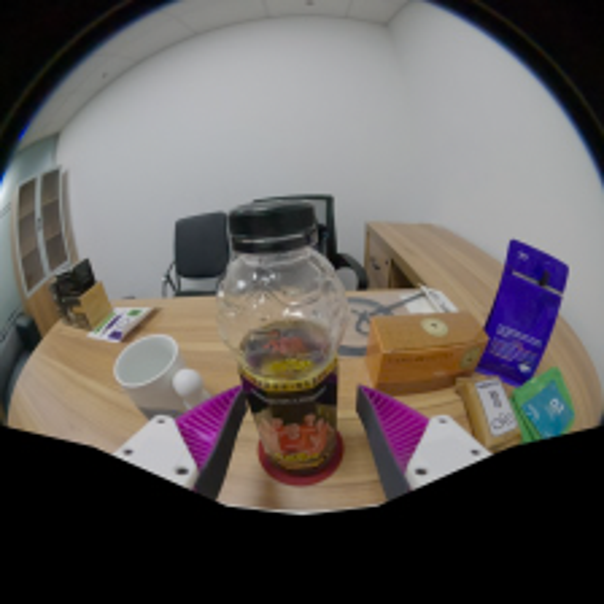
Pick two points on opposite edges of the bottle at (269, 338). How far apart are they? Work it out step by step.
Actual span ≈ 5.7 cm
Edge pixels: (228, 342), (344, 333)
Span in the image = √((344 − 228)² + (342 − 333)²) = 116 px
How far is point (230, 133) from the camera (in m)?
1.172
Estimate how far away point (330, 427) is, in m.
0.152
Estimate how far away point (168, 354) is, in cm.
25.1
